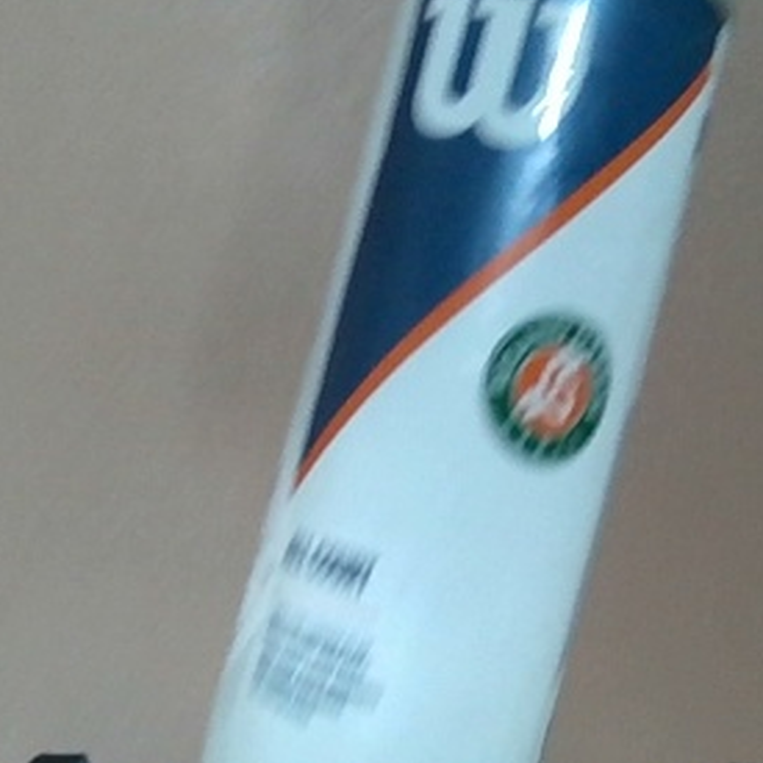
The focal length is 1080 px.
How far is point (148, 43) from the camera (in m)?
0.27
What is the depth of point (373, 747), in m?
0.21
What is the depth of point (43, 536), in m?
0.27
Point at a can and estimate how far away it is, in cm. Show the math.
Location: (392, 675)
Edges: (309, 380), (615, 461)
Apparent size = √((615 − 309)² + (461 − 380)²) = 317 px
Real size ≈ 6.6 cm
Depth = focal length × real size / apparent size = 1080 × 6.6 / 317 = 22.5 cm
